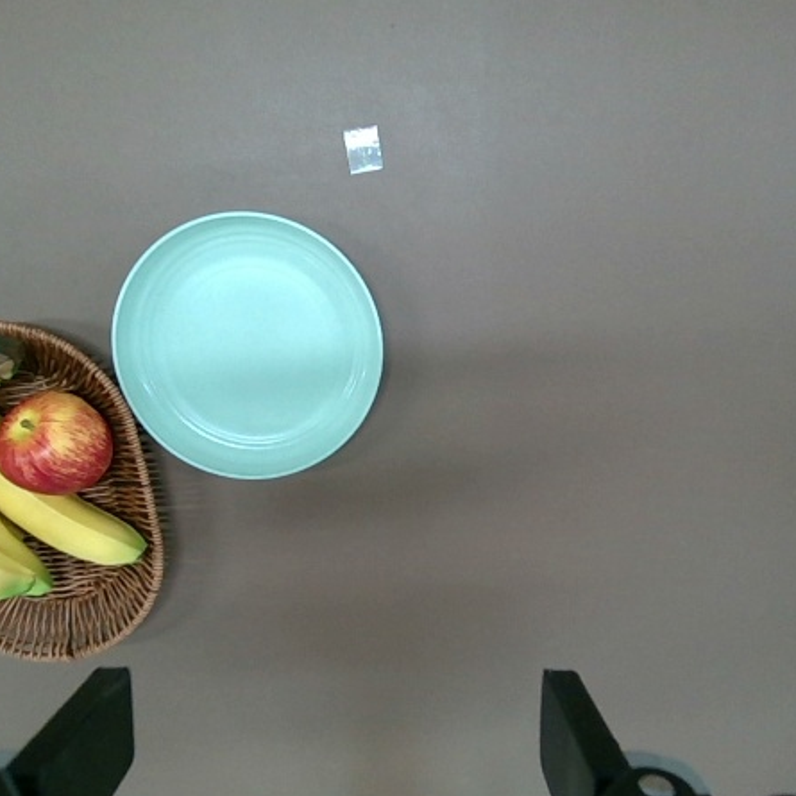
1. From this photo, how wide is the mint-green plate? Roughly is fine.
8 inches
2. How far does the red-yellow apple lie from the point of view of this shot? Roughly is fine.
19 inches
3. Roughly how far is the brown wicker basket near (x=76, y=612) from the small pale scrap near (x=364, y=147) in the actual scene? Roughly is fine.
17 inches
